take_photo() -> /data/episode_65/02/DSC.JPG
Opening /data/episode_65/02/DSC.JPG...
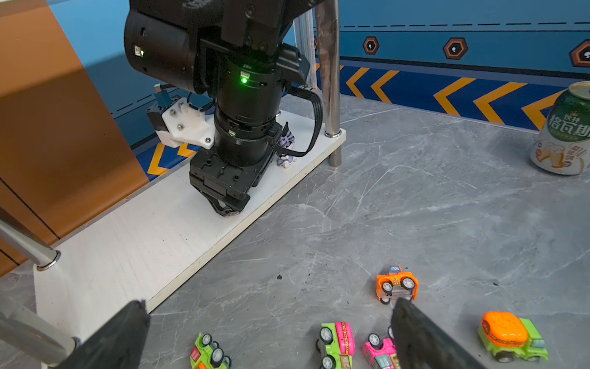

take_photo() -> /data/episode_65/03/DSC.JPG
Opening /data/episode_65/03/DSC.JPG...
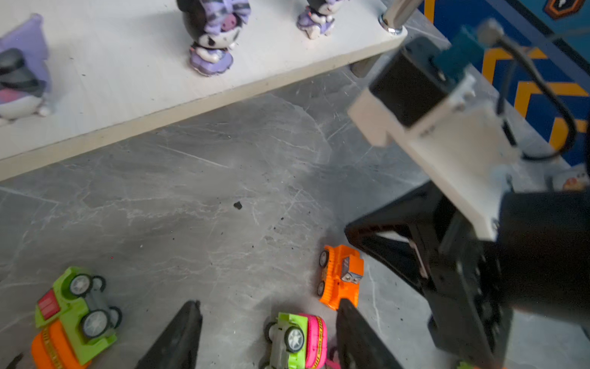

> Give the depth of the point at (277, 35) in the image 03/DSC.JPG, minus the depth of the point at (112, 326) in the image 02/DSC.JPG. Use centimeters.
14.4
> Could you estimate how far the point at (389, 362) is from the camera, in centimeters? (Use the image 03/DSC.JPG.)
7.0
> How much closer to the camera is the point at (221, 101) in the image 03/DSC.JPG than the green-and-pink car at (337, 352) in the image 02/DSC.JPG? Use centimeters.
8.9
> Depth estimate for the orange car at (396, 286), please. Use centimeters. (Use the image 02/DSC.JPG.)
31.0
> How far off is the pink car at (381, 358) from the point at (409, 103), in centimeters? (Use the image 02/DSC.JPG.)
61.8
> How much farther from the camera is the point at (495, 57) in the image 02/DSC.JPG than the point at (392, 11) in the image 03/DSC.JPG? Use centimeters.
27.2
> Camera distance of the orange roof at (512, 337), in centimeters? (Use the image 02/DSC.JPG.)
25.9
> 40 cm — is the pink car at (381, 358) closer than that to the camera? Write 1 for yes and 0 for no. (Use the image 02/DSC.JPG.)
1
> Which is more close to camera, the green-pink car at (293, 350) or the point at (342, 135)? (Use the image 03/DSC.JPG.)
green-pink car at (293, 350)
